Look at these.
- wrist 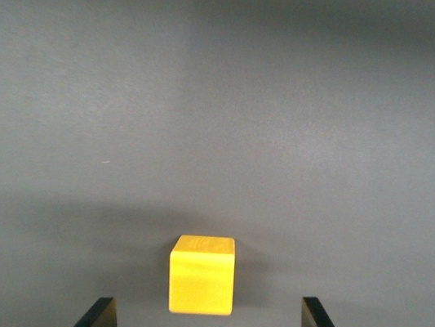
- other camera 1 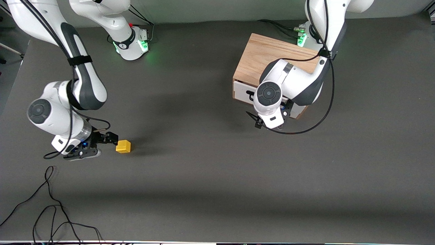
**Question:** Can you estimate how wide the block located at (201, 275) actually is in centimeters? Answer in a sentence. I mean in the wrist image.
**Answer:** I'd estimate 5.0 cm.

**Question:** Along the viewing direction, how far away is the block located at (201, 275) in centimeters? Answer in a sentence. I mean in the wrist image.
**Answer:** That's 24.0 cm.

